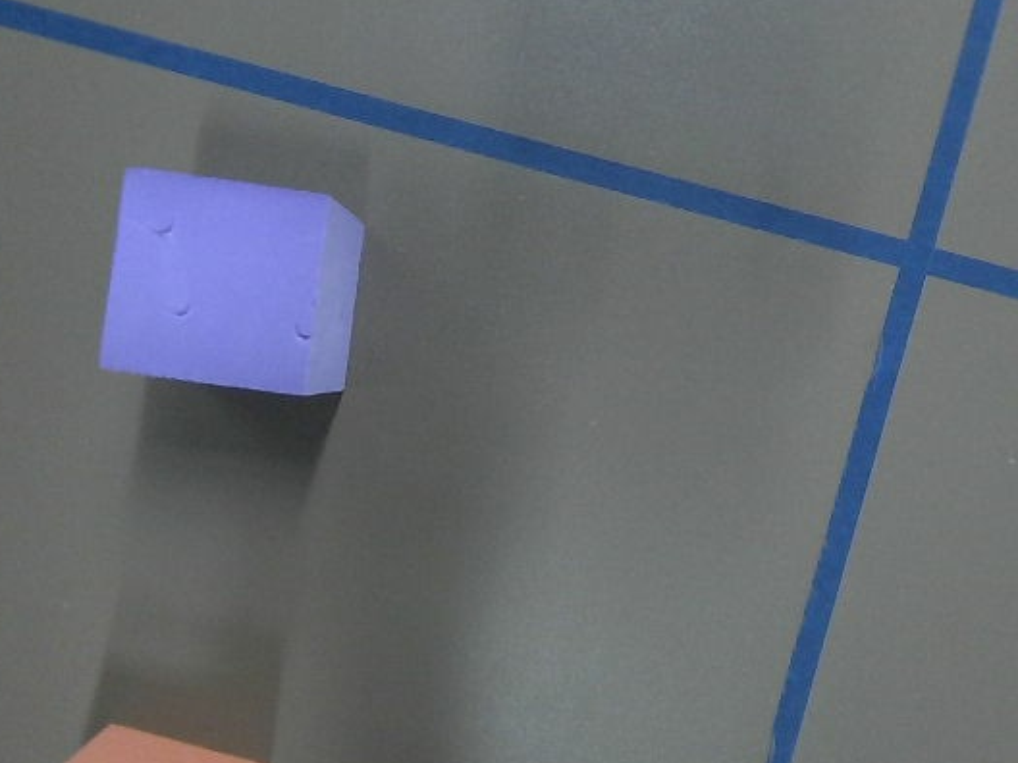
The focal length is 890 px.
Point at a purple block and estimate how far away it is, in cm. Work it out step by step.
Position in the image: (232, 274)
Endpoints: (114, 267), (353, 299)
Span in the image = sqrt((353 - 114)**2 + (299 - 267)**2) = 241 px
Physical span ~ 7.5 cm
Distance from the camera = focal length * physical span / span in the image = 890 * 7.5 / 241 = 27.7 cm
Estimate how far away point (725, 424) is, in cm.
32.6
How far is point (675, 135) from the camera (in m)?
0.323
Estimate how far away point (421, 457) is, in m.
0.324
